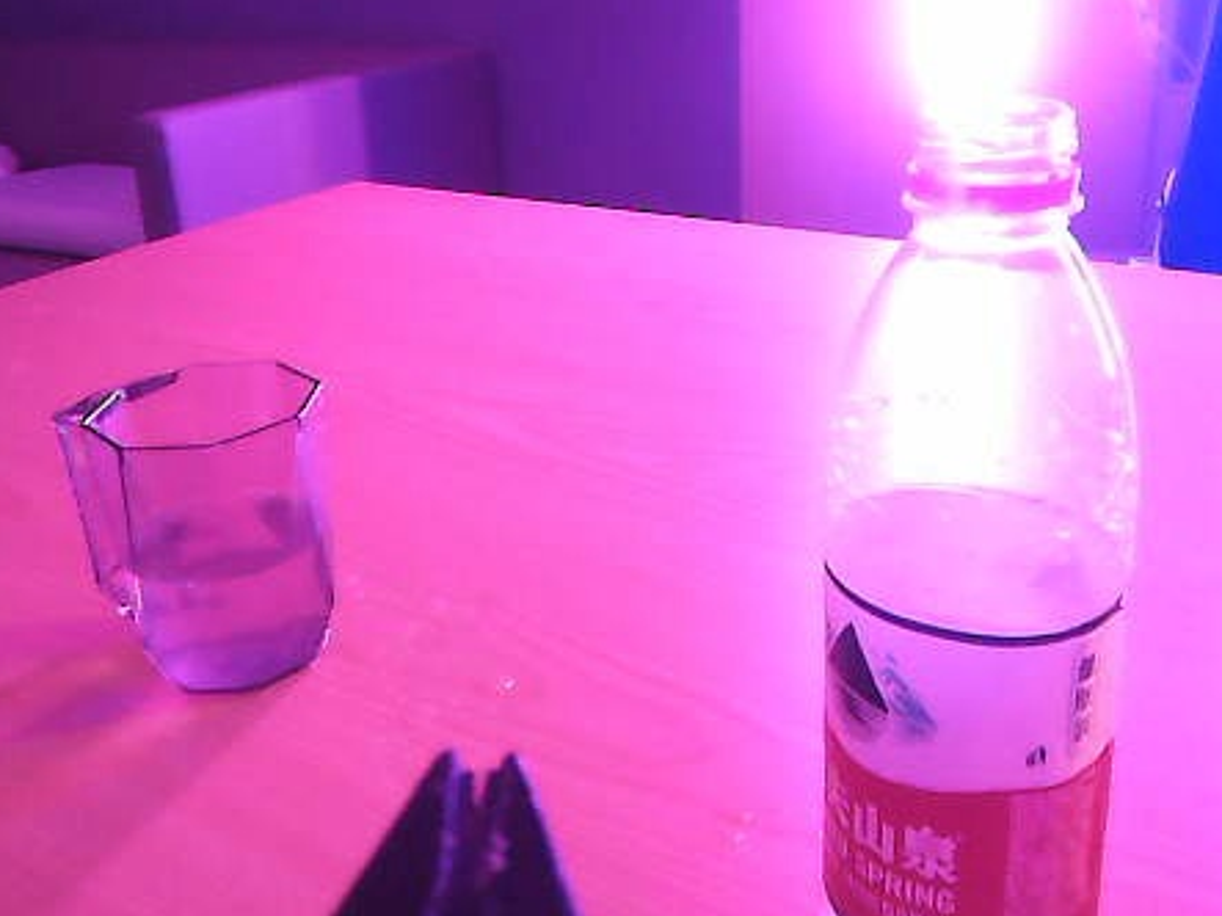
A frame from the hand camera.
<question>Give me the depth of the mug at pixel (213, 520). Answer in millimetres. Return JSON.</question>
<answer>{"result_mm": 424}</answer>
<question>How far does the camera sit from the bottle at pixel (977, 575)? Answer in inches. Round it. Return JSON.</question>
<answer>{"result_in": 10}</answer>
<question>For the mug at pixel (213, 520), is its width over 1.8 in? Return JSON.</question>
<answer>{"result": true}</answer>
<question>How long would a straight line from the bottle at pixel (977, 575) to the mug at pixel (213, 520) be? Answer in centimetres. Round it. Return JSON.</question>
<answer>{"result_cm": 27}</answer>
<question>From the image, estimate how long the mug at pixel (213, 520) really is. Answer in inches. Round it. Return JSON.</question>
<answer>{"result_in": 5}</answer>
